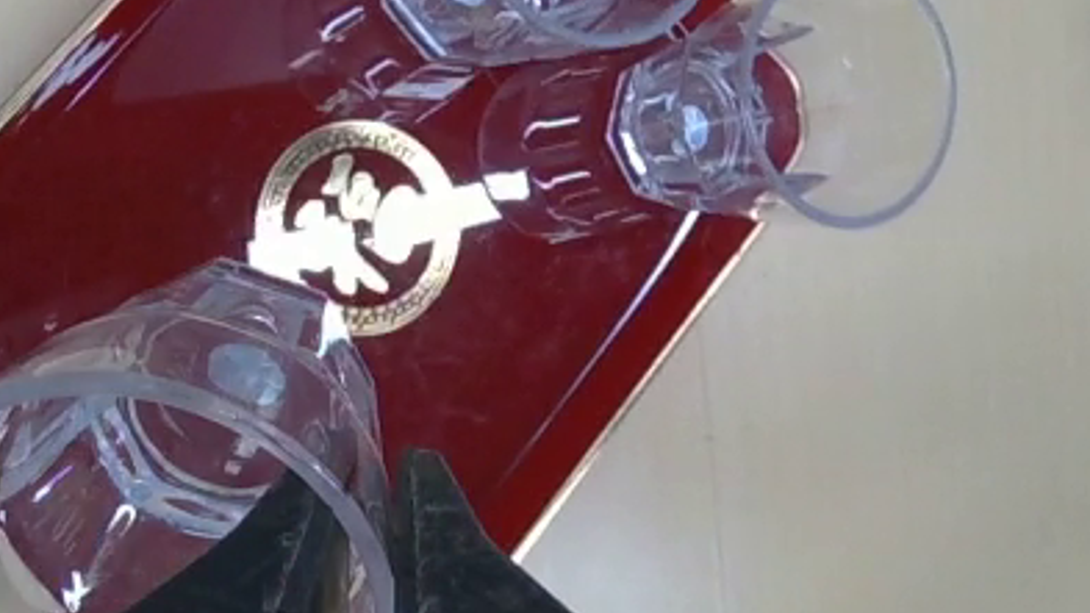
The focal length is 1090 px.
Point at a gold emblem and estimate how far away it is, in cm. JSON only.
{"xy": [361, 220], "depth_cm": 28.1}
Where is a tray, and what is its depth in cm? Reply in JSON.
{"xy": [165, 140], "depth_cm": 26.1}
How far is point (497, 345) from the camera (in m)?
0.297
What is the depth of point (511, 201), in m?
0.297
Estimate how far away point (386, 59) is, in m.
0.281
